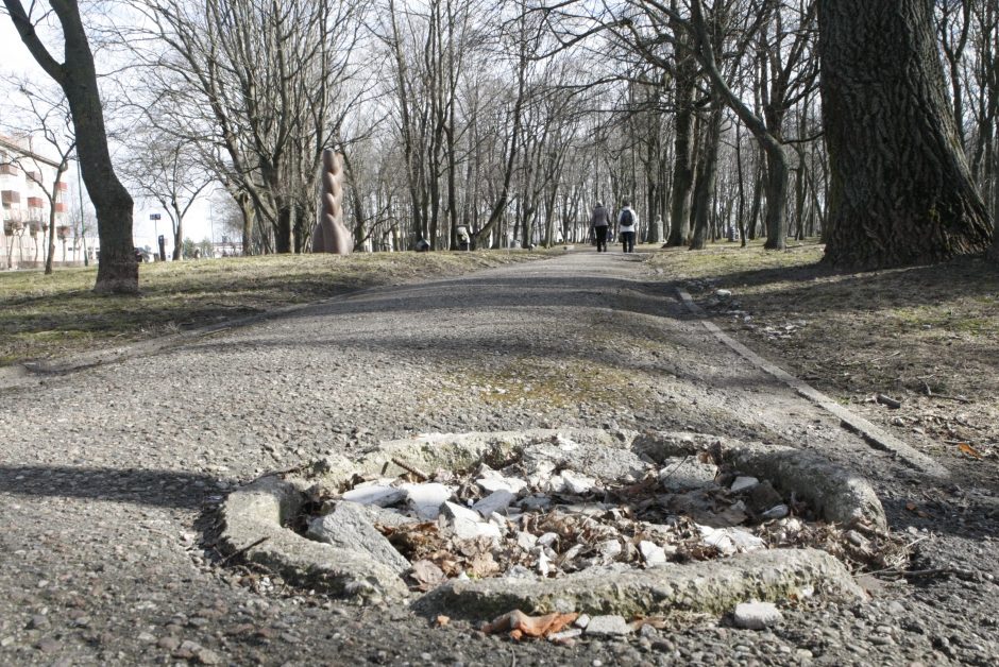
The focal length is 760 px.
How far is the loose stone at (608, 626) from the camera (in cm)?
197.9
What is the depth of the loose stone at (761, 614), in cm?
205.7
